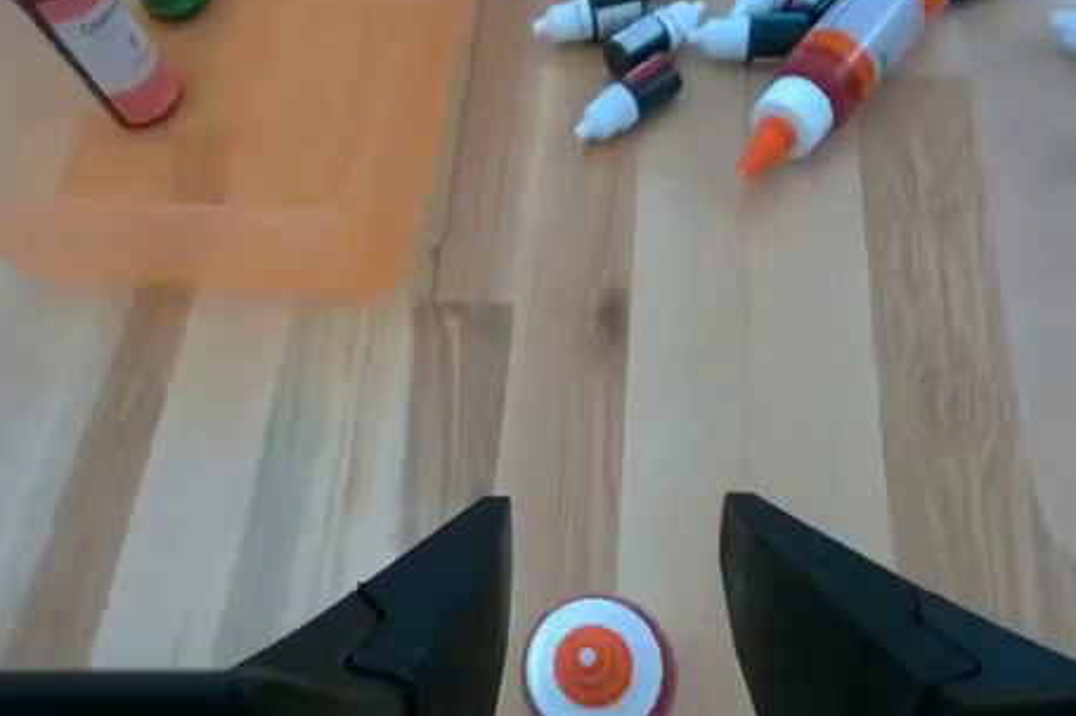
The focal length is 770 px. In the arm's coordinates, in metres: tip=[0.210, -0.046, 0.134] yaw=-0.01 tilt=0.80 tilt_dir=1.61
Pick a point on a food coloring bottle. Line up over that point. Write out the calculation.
Food coloring bottle: at (653, 36)
Spot straight below the gripper: (610, 663)
Offset right in the picture: about 0.026 m
Offset up in the picture: about 0.243 m
Picture right, in the arm's axes = (cos(yaw), sin(yaw)) = (cos(-0.01), sin(-0.01)) = (1.000, -0.010)
Picture up, in the arm's axes = (-sin(yaw), cos(yaw)) = (0.010, 1.000)
Move = offset right * picture right + offset up * picture up = 0.026 * (1.000, -0.010) + 0.243 * (0.010, 1.000) = (0.028, 0.243) m
Target = tip + move = (0.210, -0.046) + (0.028, 0.243) = (0.238, 0.197) m
Length of the move = sqrt(0.028^2 + 0.243^2) = 0.245 m
Lined up to begin with (within 0.02 m)? 0.245 >= 0.02, so no
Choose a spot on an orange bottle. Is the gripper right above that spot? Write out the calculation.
Orange bottle: at (869, 27)
Spot straight below the gripper: (610, 663)
Offset right in the picture: about 0.104 m
Offset up in the picture: about 0.220 m
Picture right, in the arm's axes = (cos(yaw), sin(yaw)) = (cos(-0.01), sin(-0.01)) = (1.000, -0.010)
Picture up, in the arm's axes = (-sin(yaw), cos(yaw)) = (0.010, 1.000)
Move = offset right * picture right + offset up * picture up = 0.104 * (1.000, -0.010) + 0.220 * (0.010, 1.000) = (0.106, 0.219) m
Target = tip + move = (0.210, -0.046) + (0.106, 0.219) = (0.316, 0.173) m
Length of the move = sqrt(0.106^2 + 0.219^2) = 0.243 m
Lined up (within 0.02 m)? 0.243 >= 0.02, so no
